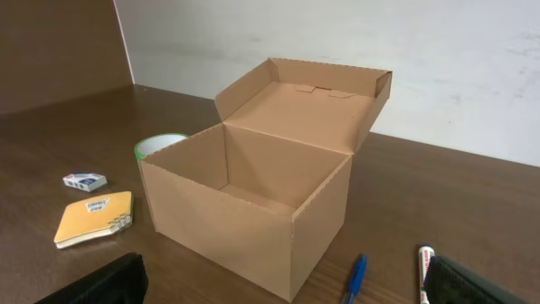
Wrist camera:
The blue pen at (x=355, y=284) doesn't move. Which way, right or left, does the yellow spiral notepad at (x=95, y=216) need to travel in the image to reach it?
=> right
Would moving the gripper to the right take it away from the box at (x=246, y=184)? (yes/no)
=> Yes
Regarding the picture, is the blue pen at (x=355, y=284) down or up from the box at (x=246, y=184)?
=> down
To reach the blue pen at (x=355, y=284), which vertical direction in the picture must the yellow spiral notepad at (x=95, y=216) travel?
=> down
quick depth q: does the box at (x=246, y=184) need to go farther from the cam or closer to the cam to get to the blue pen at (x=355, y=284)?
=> closer
